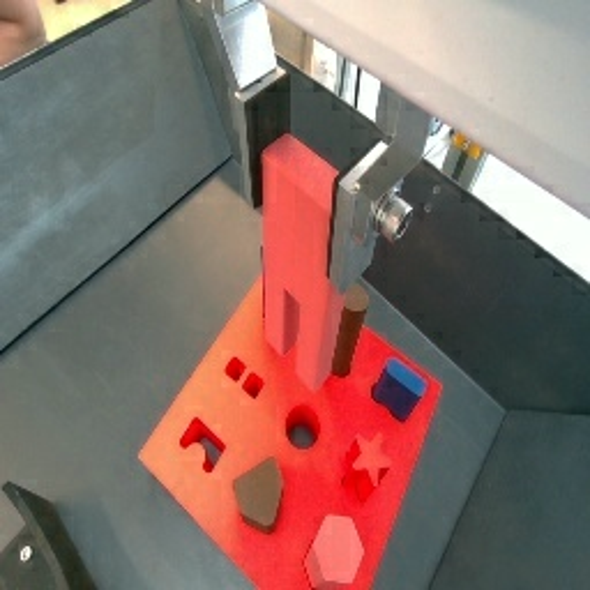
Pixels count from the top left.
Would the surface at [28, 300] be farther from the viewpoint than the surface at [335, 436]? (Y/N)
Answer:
Y
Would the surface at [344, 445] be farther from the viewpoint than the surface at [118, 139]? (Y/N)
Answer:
N
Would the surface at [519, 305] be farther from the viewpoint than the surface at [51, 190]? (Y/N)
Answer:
N
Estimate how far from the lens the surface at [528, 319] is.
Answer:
37.2 cm, roughly.
